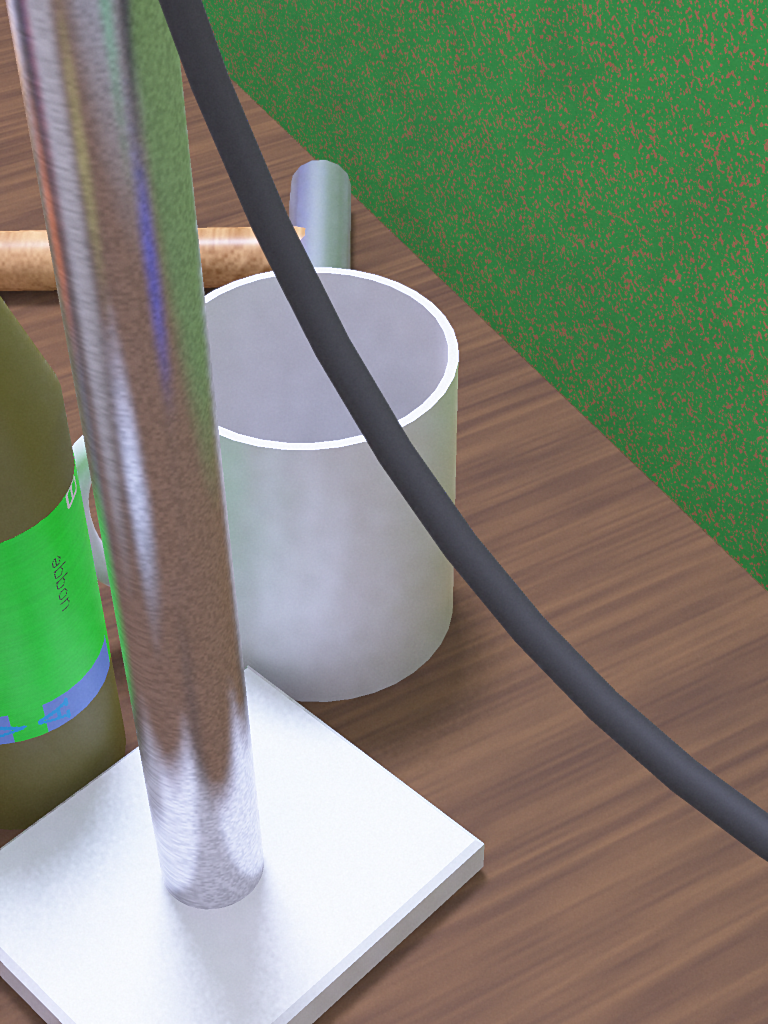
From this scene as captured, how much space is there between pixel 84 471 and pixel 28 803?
0.10m

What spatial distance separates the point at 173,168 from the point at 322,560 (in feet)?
0.65

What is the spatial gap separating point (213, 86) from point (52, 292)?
43.9 centimetres

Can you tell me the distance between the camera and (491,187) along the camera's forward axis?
74.0cm

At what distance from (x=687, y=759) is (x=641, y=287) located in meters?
0.41

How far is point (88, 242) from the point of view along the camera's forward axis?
307mm

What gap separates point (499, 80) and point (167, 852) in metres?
0.39

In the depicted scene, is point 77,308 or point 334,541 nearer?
point 77,308

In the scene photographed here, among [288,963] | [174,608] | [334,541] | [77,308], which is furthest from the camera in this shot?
[334,541]

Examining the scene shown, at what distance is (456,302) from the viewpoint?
688 mm

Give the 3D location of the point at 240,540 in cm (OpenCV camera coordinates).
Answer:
(-4.2, 0.8, 48.6)

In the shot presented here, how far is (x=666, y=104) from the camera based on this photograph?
602 mm

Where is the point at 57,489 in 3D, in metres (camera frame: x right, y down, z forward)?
(-0.084, -0.006, 0.425)

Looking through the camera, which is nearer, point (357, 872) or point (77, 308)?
point (77, 308)

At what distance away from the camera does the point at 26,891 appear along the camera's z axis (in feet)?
1.50

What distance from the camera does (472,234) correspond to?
772 mm

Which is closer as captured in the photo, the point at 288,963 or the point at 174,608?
the point at 174,608

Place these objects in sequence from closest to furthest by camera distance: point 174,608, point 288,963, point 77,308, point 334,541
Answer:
point 77,308 < point 174,608 < point 288,963 < point 334,541

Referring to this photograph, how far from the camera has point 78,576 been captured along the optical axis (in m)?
0.45

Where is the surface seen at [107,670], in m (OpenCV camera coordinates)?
(-0.081, 0.047, 0.484)

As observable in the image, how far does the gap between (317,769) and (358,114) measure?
445 mm

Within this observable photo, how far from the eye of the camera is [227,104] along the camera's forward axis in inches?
10.80

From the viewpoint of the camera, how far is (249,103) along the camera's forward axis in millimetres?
813
